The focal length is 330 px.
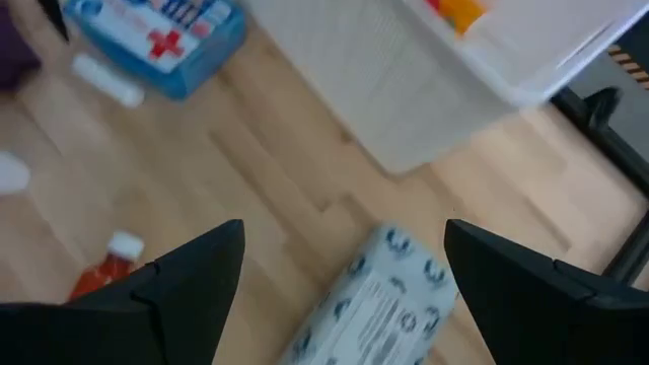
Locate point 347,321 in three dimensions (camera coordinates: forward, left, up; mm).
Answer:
(300, -23, -126)

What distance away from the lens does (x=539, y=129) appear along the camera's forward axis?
45.8 cm

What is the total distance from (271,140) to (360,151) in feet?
0.356

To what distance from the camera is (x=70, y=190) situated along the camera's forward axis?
1.123 ft

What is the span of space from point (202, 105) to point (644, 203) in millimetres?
601

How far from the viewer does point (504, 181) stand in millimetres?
426

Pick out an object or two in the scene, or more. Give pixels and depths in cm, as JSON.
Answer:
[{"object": "pale patterned packet", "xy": [380, 298], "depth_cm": 31.1}]

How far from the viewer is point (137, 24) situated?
1.166 ft

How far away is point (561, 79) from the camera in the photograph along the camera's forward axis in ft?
0.631

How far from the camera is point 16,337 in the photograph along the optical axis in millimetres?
35

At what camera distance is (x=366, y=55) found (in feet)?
0.894

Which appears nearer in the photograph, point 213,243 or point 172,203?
point 213,243

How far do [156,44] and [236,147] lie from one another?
138 millimetres

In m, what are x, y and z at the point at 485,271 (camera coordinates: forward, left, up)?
(0.086, -0.043, -0.023)

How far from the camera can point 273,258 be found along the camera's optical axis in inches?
13.99

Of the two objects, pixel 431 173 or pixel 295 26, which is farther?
pixel 431 173

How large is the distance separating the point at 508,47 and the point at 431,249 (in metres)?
0.304

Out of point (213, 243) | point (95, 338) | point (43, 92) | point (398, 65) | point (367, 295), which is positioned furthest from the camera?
point (43, 92)
